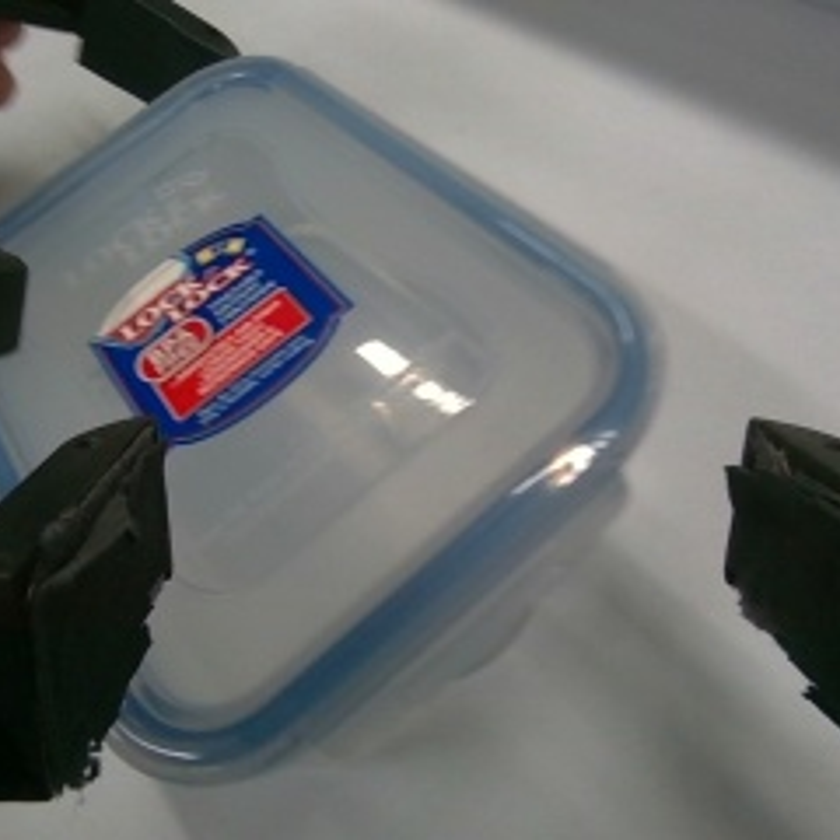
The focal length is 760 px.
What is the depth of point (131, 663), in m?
0.082
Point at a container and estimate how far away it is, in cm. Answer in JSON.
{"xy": [376, 351], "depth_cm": 11.2}
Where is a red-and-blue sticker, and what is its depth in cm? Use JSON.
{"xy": [218, 330], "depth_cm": 12.1}
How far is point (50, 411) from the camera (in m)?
0.124
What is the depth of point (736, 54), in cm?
19.4
